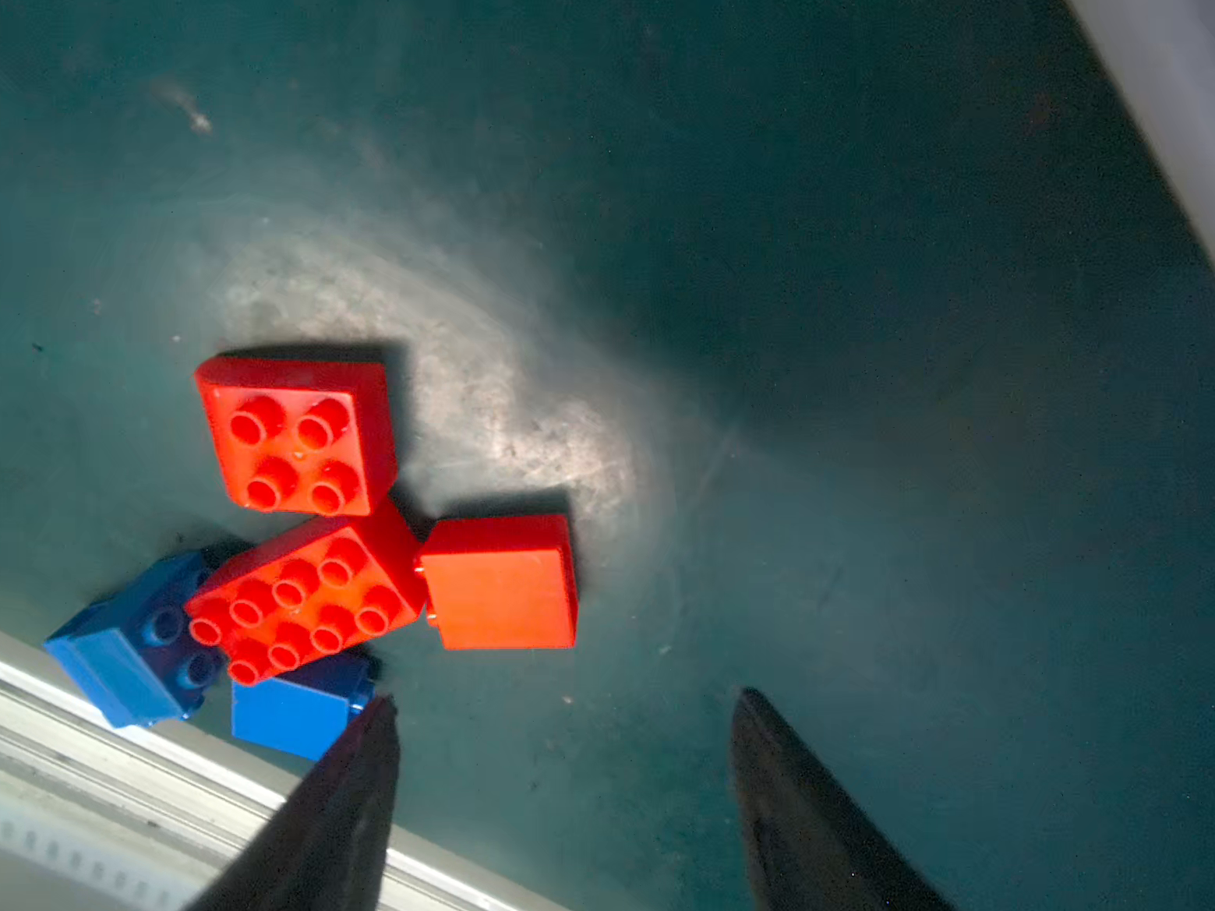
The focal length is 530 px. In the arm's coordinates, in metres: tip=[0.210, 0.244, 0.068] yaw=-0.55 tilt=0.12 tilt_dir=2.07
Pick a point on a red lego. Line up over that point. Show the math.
Red lego: pixel (302, 429)
Going straight down, the gripper lands at: (568, 579)
Error right in the image ≈ -0.062 m
Error up in the image ≈ 0.040 m
Image right, in the arm's axes = (cos(yaw), sin(yaw)) = (cos(-0.55), sin(-0.55)) = (0.853, -0.523)
Image up, in the arm's axes = (-sin(yaw), cos(yaw)) = (0.523, 0.853)
Move = error right * image right + error up * image up = -0.062 * (0.853, -0.523) + 0.040 * (0.523, 0.853) = (-0.032, 0.067) m
Goal = tip + move = (0.210, 0.244) + (-0.032, 0.067) = (0.178, 0.311) m
Length of the move = sqrt((-0.032)^2 + 0.067^2) = 0.074 m
Lined up before the move (within 0.02 m)? 0.074 >= 0.02, so no
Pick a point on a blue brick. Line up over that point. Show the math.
Blue brick: pixel (292, 711)
Going straight down, the gripper lands at: (568, 579)
Error right in the image ≈ -0.089 m
Error up in the image ≈ -0.057 m
Image right, in the arm's axes = (cos(yaw), sin(yaw)) = (cos(-0.55), sin(-0.55)) = (0.853, -0.523)
Image up, in the arm's axes = (-sin(yaw), cos(yaw)) = (0.523, 0.853)
Move = error right * image right + error up * image up = -0.089 * (0.853, -0.523) + (-0.057) * (0.523, 0.853) = (-0.106, -0.002) m
Goal = tip + move = (0.210, 0.244) + (-0.106, -0.002) = (0.104, 0.242) m
Length of the move = sqrt((-0.106)^2 + (-0.002)^2) = 0.106 m
Lined up before the move (within 0.02 m)? 0.106 >= 0.02, so no
